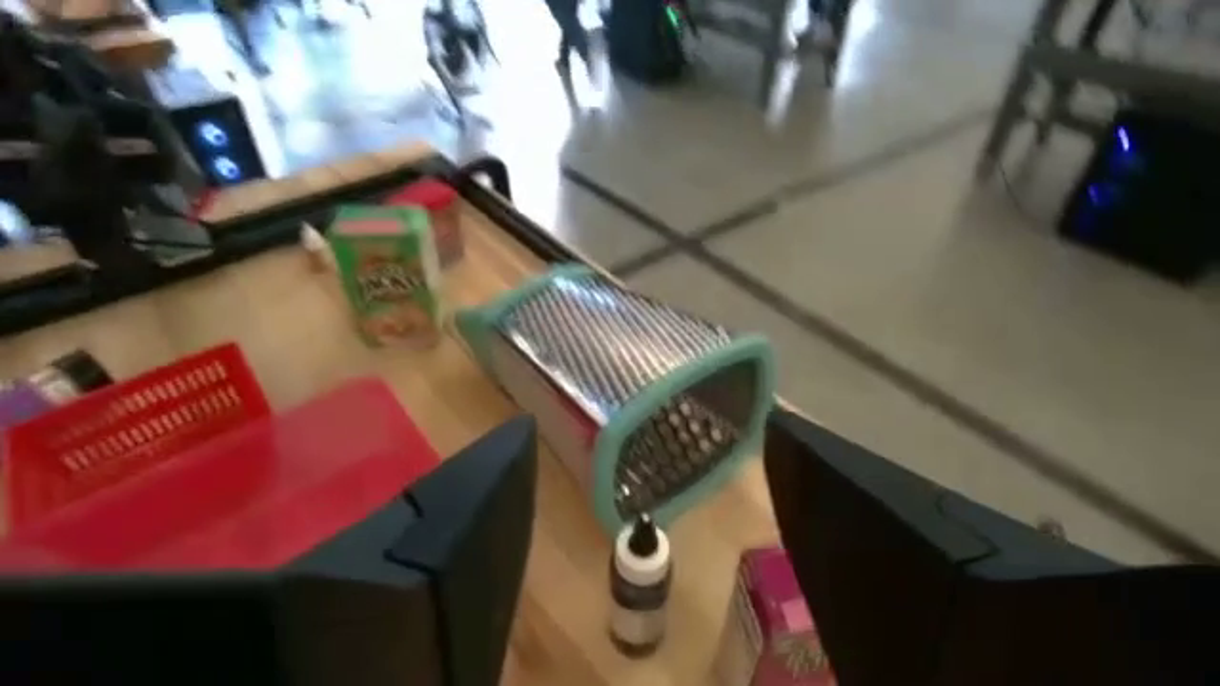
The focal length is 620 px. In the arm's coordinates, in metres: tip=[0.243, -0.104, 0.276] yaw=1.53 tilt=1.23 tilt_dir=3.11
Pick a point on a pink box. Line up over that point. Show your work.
Pink box: pixel (769, 656)
Going straight down, the gripper lands: below the picture
Gap right in the picture ≈ 0.053 m
Gap up in the picture ≈ 0.044 m
Picture right, in the arm's axes = (cos(yaw), sin(yaw)) = (cos(1.53), sin(1.53)) = (0.041, 0.999)
Picture up, in the arm's axes = (-sin(yaw), cos(yaw)) = (-0.999, 0.041)
Move = gap right × picture right + gap up × picture up = 0.053 × (0.041, 0.999) + 0.044 × (-0.999, 0.041) = (-0.042, 0.055) m
Target = tip + move = (0.243, -0.104) + (-0.042, 0.055) = (0.201, -0.049) m
Length of the move = √((-0.042)² + 0.055²) = 0.069 m
Lined up before moving (within 0.02 m)? 0.069 ≥ 0.02, so no
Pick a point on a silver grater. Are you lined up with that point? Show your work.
Silver grater: pixel (641, 383)
Going straight down, the gripper lands: below the picture
Gap right in the picture ≈ 0.003 m
Gap up in the picture ≈ 0.192 m
Picture right, in the arm's axes = (cos(yaw), sin(yaw)) = (cos(1.53), sin(1.53)) = (0.041, 0.999)
Picture up, in the arm's axes = (-sin(yaw), cos(yaw)) = (-0.999, 0.041)
Move = gap right × picture right + gap up × picture up = 0.003 × (0.041, 0.999) + 0.192 × (-0.999, 0.041) = (-0.192, 0.011) m
Target = tip + move = (0.243, -0.104) + (-0.192, 0.011) = (0.051, -0.093) m
Length of the move = √((-0.192)² + 0.011²) = 0.192 m
Lined up (within 0.02 m)? 0.192 ≥ 0.02, so no
